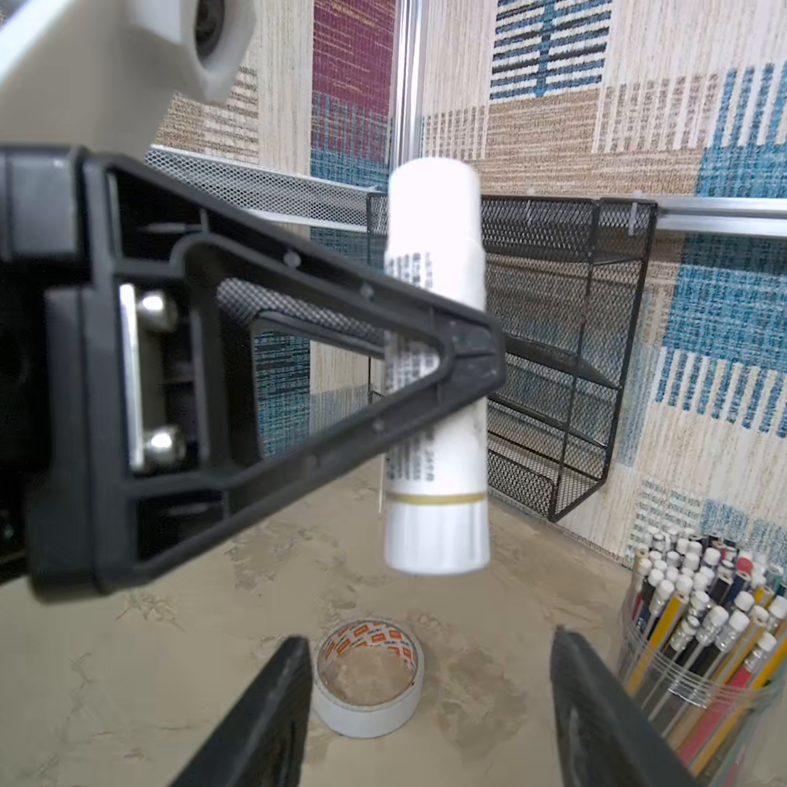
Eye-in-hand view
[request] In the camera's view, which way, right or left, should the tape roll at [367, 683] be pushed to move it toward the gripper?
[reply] Right
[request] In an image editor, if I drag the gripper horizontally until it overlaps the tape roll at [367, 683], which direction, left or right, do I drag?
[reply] Left
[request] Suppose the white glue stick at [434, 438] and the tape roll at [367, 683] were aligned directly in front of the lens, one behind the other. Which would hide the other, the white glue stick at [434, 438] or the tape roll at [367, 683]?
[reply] The white glue stick
